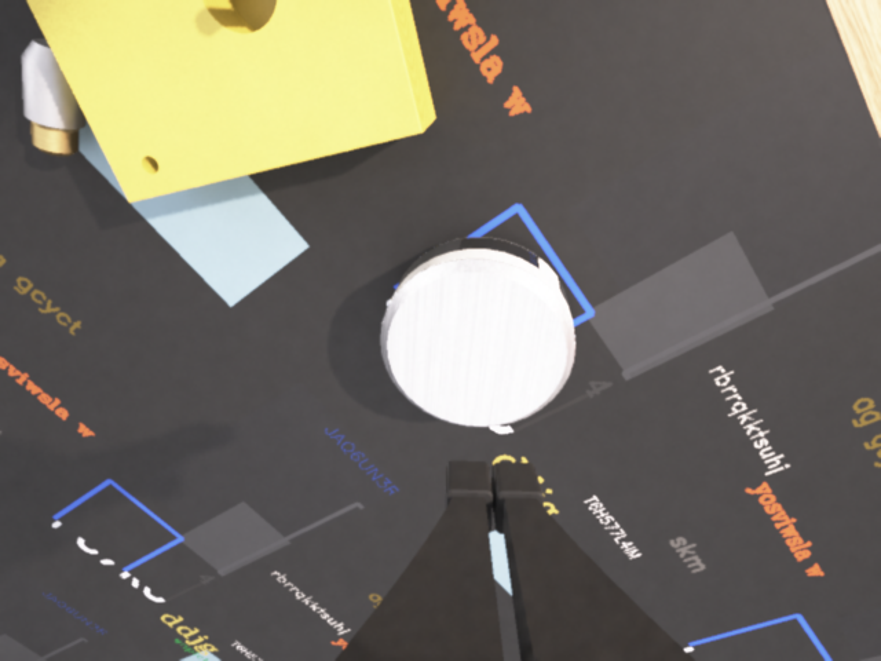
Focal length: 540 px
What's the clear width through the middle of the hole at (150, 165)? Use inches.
0.3
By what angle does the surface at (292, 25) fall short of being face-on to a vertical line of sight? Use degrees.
0
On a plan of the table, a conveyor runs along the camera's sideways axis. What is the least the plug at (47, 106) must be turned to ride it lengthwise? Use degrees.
70
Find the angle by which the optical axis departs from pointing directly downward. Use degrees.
30
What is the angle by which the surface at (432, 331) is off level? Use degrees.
0
